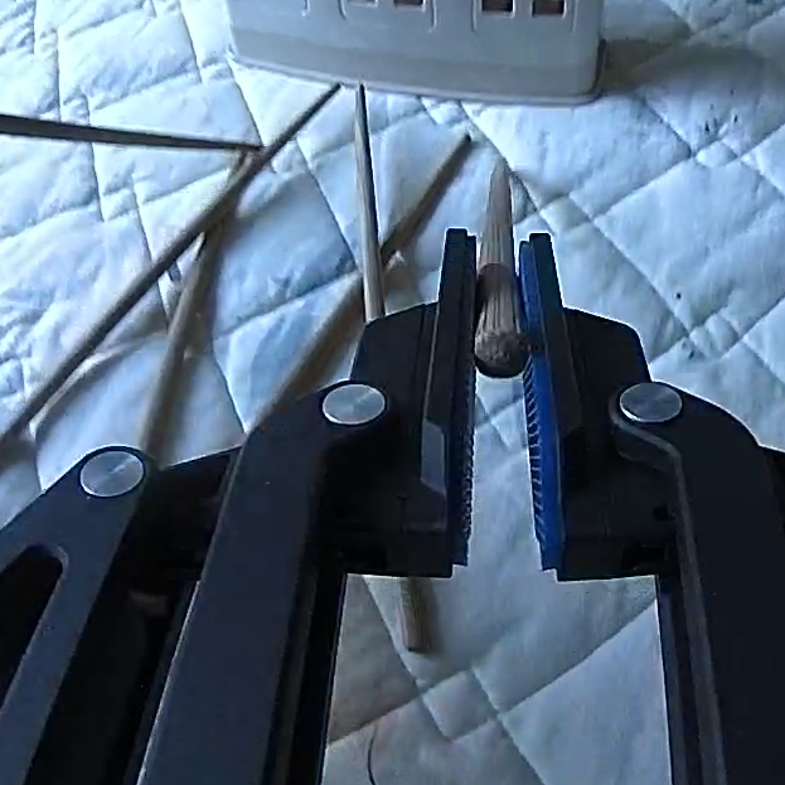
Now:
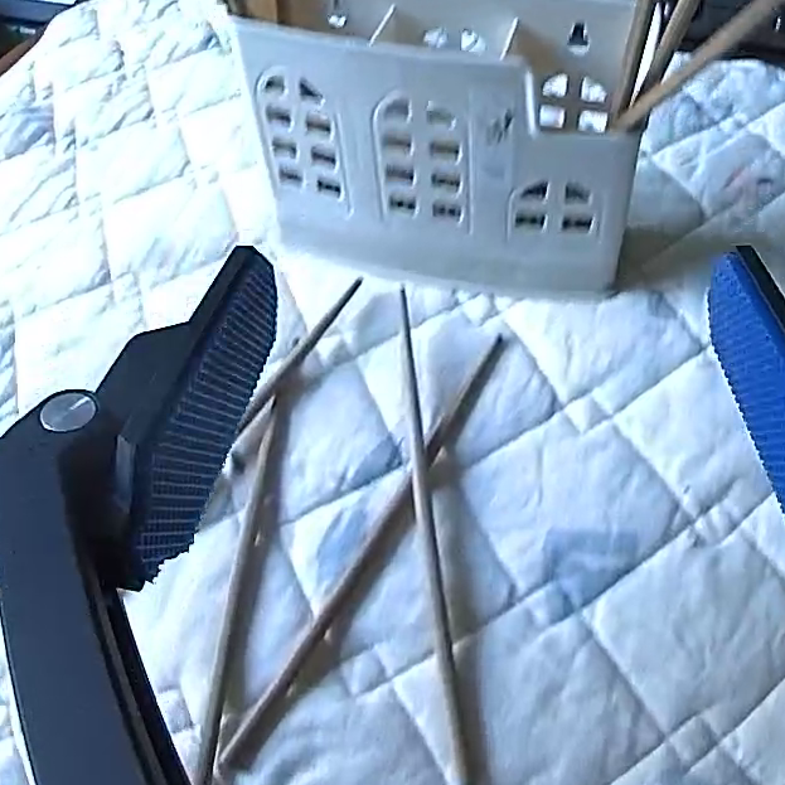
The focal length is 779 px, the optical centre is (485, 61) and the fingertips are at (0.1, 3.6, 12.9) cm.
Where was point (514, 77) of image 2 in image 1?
out of view
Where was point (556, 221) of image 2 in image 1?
[525, 4]
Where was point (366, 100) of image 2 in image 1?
out of view
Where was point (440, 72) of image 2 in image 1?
out of view
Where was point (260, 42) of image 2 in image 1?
out of view
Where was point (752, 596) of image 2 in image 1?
[761, 418]
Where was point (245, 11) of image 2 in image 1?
out of view
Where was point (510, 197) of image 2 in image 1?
out of view
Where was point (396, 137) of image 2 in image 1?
out of view
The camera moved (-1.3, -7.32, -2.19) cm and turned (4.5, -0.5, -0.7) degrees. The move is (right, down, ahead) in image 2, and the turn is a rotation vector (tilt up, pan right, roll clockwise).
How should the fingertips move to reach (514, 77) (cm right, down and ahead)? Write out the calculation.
Same point in image 1: out of view, so can't triangulate
Estimated depth ≈ 31.4 cm
Right of the camera = (x − centre x) × depth / focal length = (514 − 485) × 31.4 / 779 = 1.2 cm
Down from the camera = (y − centre y) × depth / focal length = (77 − 61) × 31.4 / 779 = 0.6 cm
Offset = (right, down, depth) − fingertips = (1.2, 0.6, 31.4) − (0.1, 3.6, 12.9) = (1.1, -3.0, 18.5) cm
Between the fingers? no
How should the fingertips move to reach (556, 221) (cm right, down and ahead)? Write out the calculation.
Same point in image 1: (525, 4)
Lens distortion: small
Corrected for the turn = (525, 4) rotated by (-4.5, 0.5, 0.7) degrees = (532, 66)
Parallax in y = 66 − 221 = -155 px
Pixels from centre = 66 − 61 = 5 px
Depth = (focal length × move down − pixels from centre × move ahead) / parallax = (779 × (-7.32) − 5 × (-2.19)) / (-155) = (-5702.28 − (-10.95)) / (-155) = -5691.33 / (-155) = 36.7 cm
Right of the camera ≈ 3.4 cm
Down from the camera ≈ 7.7 cm
Offset = (right, down, depth) − fingertips = (3.4, 7.7, 36.7) − (0.1, 3.6, 12.9) = (3.3, 4.1, 23.8) cm
Between the fingers? no
